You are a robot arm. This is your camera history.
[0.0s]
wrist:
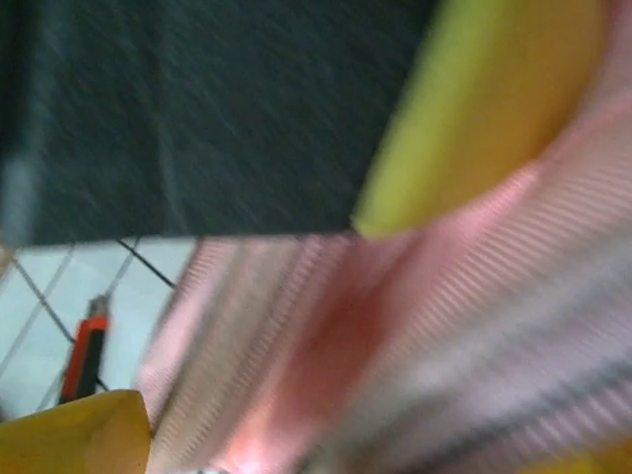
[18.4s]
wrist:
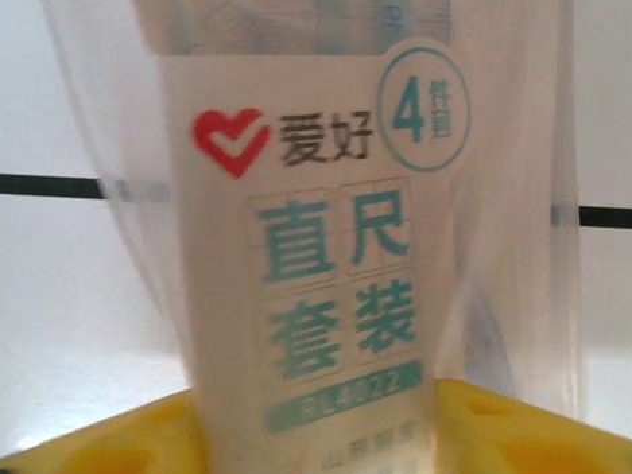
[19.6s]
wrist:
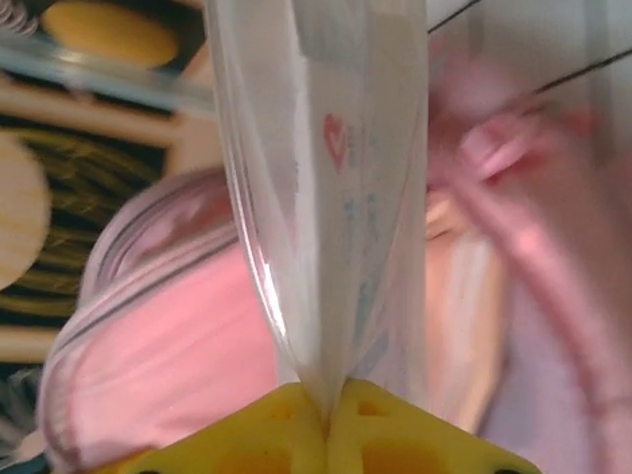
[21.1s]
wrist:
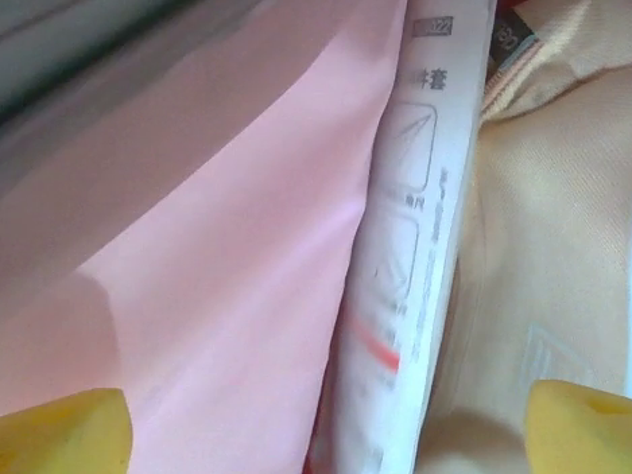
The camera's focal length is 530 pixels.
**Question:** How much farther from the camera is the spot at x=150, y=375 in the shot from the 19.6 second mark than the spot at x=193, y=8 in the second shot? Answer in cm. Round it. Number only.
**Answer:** 19

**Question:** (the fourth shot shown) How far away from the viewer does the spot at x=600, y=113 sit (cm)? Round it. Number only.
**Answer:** 14

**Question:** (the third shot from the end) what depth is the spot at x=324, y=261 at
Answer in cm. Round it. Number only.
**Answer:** 8

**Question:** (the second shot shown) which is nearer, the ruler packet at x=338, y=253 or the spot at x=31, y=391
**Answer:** ruler packet at x=338, y=253

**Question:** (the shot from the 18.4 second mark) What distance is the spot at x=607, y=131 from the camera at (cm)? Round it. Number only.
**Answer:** 10

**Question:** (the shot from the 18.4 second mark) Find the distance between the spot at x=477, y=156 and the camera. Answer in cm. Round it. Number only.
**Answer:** 9

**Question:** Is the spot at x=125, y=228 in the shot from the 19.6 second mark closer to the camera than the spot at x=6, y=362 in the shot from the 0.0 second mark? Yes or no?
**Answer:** Yes.

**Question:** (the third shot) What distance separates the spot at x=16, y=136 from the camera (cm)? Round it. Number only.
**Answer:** 77

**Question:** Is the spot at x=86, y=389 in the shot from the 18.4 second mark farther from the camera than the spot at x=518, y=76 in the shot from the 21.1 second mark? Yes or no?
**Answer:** No.

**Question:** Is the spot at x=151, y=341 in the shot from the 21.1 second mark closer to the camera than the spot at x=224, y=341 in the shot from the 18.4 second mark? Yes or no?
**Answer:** No.

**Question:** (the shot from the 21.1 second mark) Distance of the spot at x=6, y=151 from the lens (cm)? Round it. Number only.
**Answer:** 7

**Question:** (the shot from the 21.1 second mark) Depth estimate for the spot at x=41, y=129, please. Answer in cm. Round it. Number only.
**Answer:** 7

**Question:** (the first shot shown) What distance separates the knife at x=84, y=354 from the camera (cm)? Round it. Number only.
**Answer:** 44

